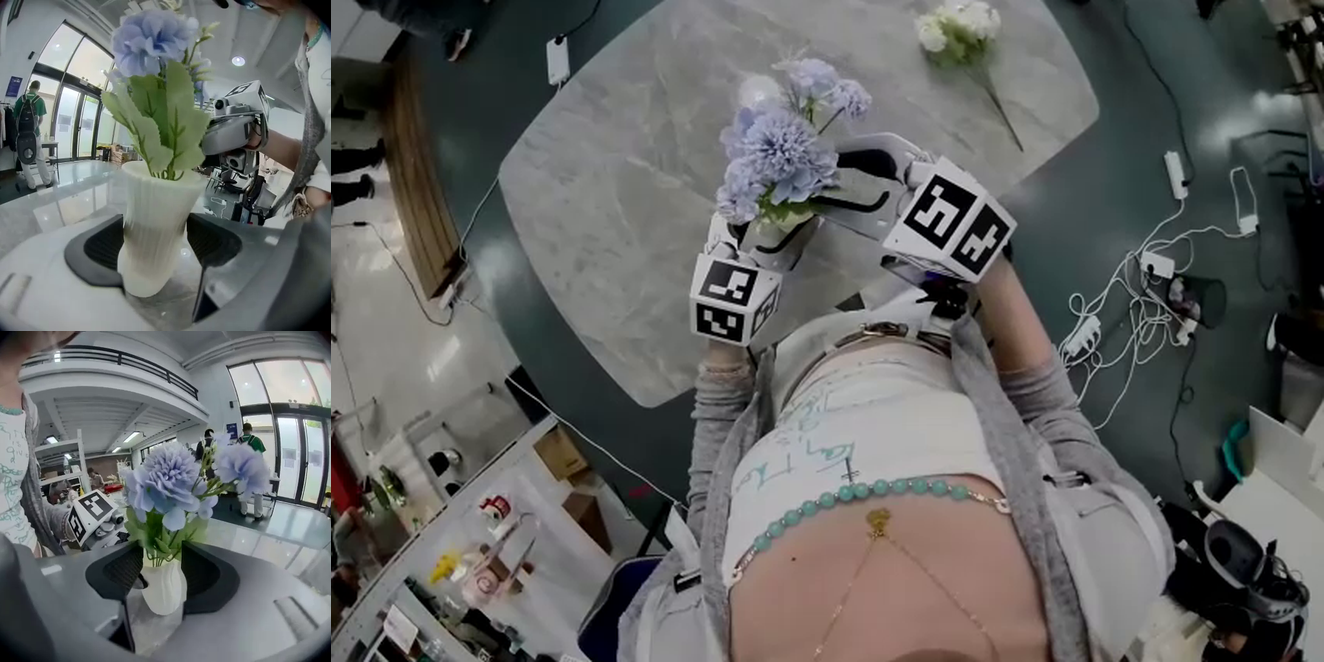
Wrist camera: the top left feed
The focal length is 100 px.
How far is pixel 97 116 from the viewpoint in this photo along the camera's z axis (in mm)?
2837

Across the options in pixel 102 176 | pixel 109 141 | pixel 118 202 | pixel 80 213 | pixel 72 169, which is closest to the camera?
pixel 80 213

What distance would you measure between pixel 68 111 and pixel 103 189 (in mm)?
3346

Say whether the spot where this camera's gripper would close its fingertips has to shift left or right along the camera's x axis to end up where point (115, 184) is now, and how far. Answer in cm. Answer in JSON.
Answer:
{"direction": "left", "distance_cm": 27.7}

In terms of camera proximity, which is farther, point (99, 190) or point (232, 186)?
point (232, 186)

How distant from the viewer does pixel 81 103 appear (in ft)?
6.936

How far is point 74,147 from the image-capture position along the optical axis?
2330 mm

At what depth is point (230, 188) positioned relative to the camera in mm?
3010

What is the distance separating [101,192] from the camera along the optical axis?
0.389 meters

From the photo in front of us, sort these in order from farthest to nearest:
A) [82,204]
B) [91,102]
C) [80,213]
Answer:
[91,102] > [82,204] > [80,213]

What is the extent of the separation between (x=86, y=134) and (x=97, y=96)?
4.712 feet

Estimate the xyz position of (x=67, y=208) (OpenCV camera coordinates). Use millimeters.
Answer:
(-338, 153, 226)

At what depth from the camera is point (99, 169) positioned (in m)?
2.474

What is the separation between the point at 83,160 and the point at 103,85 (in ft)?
9.622

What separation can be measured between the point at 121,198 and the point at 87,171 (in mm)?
2511

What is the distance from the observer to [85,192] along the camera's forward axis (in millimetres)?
341

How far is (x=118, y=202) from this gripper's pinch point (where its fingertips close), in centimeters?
33.4

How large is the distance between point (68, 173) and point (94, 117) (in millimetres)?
2225

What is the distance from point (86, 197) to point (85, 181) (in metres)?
0.151

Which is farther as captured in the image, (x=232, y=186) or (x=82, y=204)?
(x=232, y=186)

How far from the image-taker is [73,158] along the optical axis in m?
2.376

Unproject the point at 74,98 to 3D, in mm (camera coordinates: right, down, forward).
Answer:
(-2662, -2089, 1844)

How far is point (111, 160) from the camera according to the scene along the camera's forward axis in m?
3.558

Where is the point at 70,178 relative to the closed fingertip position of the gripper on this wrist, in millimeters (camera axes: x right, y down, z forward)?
(-2020, 232, 1403)

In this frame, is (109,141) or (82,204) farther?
(109,141)

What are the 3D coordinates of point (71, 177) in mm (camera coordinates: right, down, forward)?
(-2029, 278, 1570)

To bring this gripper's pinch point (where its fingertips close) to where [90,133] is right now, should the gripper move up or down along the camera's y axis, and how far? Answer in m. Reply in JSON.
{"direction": "up", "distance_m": 1.218}
